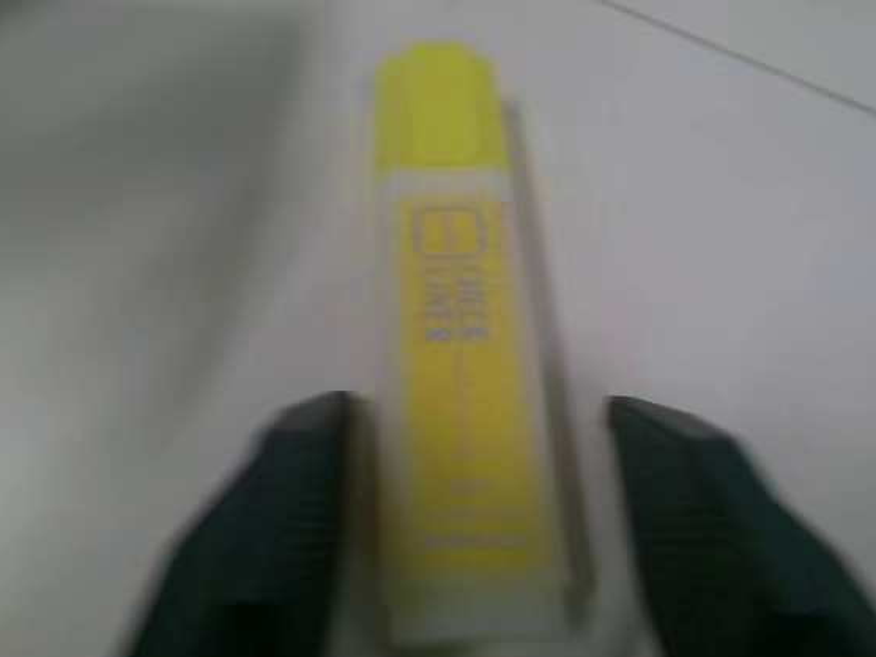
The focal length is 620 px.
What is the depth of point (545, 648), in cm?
9.0
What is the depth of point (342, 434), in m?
0.09
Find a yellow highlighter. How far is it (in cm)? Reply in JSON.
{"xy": [473, 536], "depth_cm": 8.3}
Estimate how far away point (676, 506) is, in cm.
7.6
